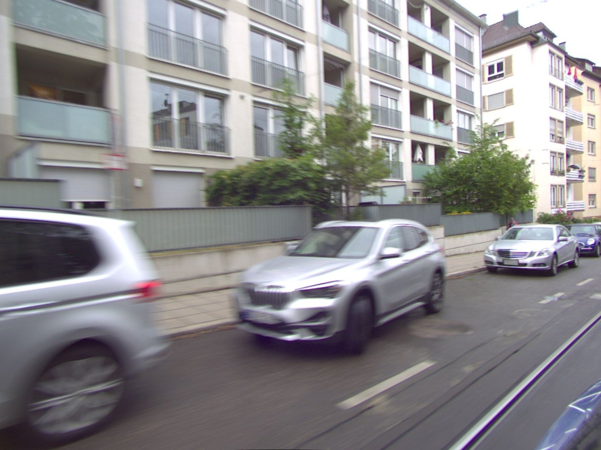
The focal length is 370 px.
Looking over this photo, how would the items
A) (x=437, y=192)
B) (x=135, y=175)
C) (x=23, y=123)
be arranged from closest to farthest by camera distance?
1. (x=23, y=123)
2. (x=135, y=175)
3. (x=437, y=192)

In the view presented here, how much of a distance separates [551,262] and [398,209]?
4638mm

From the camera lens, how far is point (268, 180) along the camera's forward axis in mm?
10205

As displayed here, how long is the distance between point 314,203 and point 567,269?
26.1 feet

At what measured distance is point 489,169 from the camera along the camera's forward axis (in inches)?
816

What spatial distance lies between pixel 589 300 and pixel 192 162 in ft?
35.9

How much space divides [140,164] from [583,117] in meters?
41.8

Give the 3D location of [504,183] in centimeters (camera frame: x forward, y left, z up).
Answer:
(1985, -1050, 208)

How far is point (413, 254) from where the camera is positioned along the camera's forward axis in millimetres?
5816

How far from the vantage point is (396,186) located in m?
17.4

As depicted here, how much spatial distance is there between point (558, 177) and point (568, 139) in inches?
169

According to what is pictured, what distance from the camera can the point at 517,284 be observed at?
9465 mm

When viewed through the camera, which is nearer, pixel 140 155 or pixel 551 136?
pixel 140 155

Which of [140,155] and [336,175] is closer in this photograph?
[140,155]

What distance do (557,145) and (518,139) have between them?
3.21 m

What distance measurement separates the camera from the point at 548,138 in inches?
1265

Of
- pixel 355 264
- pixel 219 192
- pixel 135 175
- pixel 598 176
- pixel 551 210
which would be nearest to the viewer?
pixel 355 264

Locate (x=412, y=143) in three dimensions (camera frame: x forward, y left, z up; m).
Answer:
(22.09, -6.51, 4.59)

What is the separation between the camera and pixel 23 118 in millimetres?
9193

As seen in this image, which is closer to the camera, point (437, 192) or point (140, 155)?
point (140, 155)

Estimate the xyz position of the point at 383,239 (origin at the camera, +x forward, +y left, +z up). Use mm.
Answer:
(5387, -1177, -203)

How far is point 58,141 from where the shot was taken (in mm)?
9759

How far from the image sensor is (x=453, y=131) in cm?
2549
